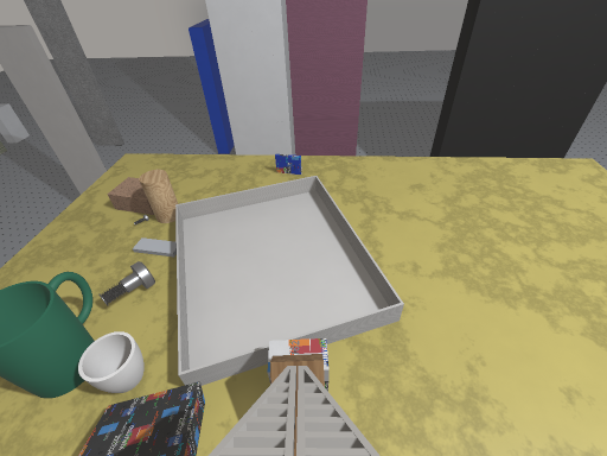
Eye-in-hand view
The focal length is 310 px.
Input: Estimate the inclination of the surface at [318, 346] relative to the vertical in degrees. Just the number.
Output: 90
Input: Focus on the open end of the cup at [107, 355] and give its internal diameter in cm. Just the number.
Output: 4.5
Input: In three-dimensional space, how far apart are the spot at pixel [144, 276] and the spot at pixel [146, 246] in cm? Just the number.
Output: 9.0
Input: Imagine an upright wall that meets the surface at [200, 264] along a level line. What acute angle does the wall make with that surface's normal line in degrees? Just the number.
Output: 0
